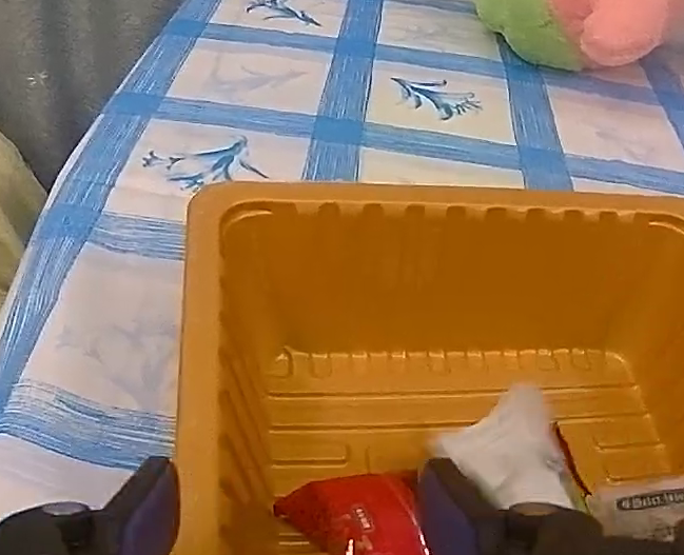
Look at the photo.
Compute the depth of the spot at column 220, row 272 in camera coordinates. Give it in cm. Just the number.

25.3

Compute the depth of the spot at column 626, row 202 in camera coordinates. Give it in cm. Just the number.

30.5

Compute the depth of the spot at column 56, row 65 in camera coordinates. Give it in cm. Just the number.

81.2

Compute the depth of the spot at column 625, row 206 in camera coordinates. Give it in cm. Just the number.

30.3

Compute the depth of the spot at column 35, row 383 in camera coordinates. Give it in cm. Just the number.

28.1

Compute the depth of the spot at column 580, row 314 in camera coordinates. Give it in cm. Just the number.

32.0

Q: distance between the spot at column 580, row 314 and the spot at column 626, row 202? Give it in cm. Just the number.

5.1

